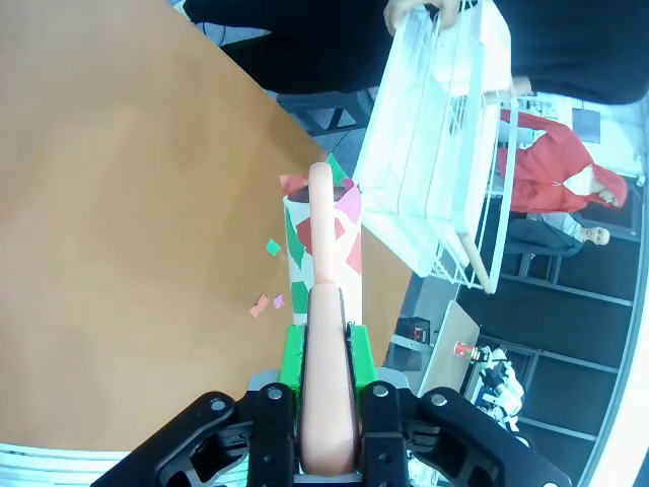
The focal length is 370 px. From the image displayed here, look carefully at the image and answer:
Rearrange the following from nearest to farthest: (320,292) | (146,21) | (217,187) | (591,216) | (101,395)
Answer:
(320,292) < (146,21) < (101,395) < (217,187) < (591,216)

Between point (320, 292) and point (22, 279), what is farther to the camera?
point (22, 279)

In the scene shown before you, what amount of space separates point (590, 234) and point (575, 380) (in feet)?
5.84

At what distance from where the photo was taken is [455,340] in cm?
213.9

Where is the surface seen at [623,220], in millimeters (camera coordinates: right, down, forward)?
(3744, -357, 3522)

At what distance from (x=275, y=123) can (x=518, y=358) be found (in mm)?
4431

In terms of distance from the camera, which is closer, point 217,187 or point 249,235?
point 217,187

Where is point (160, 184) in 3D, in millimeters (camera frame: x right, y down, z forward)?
(-209, -83, 436)

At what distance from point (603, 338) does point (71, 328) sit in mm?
4662

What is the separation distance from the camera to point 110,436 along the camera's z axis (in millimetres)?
409

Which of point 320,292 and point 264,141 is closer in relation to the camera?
point 320,292

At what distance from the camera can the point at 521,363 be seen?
386.9 centimetres

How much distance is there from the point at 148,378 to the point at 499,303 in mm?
4777

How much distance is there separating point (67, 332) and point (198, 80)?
364 millimetres

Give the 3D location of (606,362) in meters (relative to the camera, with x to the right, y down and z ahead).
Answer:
(3.176, 1.275, 3.128)

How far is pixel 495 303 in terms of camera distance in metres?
4.50

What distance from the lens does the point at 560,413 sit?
324.3cm

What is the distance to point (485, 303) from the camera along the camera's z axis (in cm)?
458.8

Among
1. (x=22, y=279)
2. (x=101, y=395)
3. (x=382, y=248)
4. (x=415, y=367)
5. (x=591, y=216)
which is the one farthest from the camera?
(x=591, y=216)

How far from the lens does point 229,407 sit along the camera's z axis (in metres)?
0.10

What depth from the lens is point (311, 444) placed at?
0.307 ft

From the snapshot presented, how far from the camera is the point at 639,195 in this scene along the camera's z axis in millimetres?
3440

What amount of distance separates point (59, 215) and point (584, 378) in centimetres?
458.2
